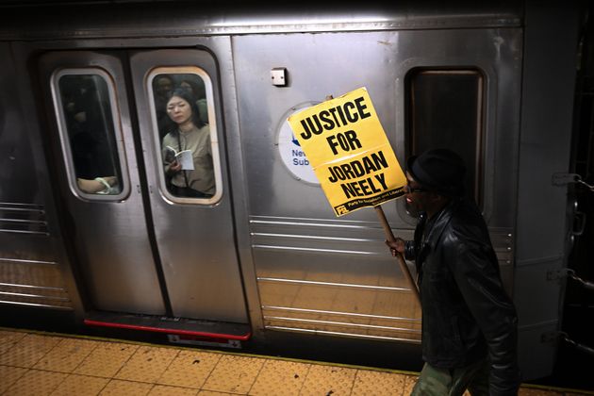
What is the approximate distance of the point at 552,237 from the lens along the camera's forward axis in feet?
11.8

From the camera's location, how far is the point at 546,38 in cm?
319

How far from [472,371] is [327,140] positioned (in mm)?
1430

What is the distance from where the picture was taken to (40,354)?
4742 mm

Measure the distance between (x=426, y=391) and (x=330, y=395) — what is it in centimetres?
116

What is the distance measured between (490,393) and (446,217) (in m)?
0.86

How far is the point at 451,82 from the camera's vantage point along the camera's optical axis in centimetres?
346

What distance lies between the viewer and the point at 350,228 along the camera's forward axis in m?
3.85

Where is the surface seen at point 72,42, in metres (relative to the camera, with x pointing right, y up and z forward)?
(-1.60, 1.11, 4.04)

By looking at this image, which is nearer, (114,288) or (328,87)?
(328,87)

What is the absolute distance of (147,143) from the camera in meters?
4.23

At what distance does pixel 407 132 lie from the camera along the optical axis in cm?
358

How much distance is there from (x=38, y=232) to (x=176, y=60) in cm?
193

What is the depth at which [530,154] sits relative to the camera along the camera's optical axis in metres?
3.41

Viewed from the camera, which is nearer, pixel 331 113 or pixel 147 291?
pixel 331 113

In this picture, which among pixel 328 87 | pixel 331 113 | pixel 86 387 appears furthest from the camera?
pixel 86 387

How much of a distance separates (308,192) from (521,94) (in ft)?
4.82

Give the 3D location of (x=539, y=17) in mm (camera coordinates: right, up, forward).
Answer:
(1353, 1006, 3162)

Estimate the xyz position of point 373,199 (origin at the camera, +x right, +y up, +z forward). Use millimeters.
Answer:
(433, -8, 3197)

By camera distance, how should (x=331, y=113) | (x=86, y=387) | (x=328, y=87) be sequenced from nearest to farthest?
(x=331, y=113) < (x=328, y=87) < (x=86, y=387)

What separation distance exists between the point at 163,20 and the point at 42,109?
4.23 feet

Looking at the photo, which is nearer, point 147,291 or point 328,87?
point 328,87

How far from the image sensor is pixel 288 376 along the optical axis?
420cm
